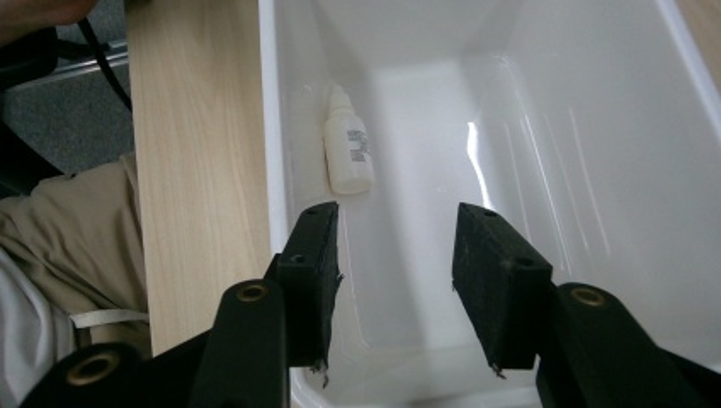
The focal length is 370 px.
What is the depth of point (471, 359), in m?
0.23
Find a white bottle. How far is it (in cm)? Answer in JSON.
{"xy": [344, 130], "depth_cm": 26.7}
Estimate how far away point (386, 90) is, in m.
0.30
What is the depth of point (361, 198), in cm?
27.5
